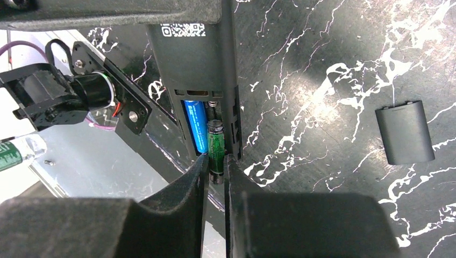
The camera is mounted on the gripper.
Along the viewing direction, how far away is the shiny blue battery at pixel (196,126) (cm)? 13.3 centimetres
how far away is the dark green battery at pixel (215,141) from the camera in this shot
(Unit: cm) 13.4 centimetres
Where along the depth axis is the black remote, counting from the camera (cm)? 10.1 centimetres
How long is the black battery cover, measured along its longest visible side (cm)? 6.4 centimetres
